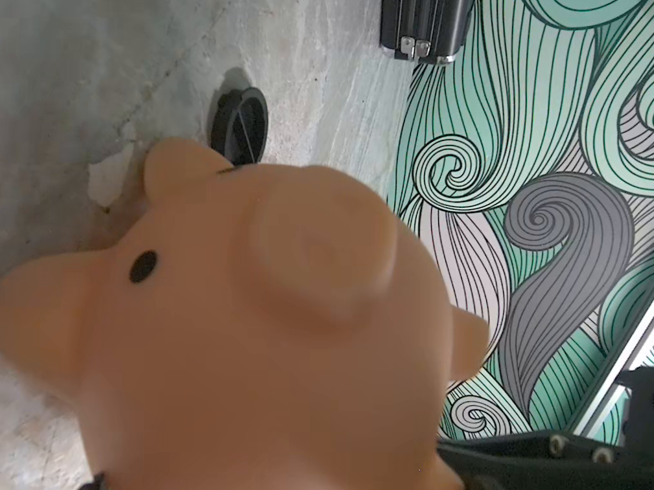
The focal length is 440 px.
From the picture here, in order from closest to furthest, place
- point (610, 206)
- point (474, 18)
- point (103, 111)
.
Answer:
point (103, 111)
point (474, 18)
point (610, 206)

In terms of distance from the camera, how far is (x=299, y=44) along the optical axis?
8.76 inches

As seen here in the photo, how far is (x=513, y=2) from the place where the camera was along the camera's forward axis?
59.6 centimetres

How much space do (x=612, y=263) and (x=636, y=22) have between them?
0.310m

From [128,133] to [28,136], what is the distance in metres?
0.032

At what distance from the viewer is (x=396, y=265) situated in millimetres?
93

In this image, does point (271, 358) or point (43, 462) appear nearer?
point (271, 358)

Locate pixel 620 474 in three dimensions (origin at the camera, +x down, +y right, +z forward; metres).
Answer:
(0.056, 0.076, 0.122)

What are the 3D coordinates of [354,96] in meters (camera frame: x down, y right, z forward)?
(-0.110, 0.020, 0.350)

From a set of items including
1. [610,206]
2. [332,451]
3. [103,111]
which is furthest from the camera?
[610,206]

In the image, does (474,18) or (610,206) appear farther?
(610,206)

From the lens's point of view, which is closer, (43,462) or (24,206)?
(24,206)

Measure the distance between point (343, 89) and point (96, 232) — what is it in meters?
0.235

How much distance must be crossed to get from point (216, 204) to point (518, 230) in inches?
27.53

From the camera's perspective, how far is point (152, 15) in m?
0.120

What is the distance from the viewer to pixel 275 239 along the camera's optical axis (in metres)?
0.086

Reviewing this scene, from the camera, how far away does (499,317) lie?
2.575 feet

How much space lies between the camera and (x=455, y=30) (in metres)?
0.350

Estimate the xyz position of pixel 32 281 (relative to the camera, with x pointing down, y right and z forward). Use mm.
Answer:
(8, -69, 95)

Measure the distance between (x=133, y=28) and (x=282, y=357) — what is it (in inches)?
3.70

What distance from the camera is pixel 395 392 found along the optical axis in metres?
0.085

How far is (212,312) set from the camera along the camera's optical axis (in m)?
0.083

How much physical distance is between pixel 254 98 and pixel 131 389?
125mm
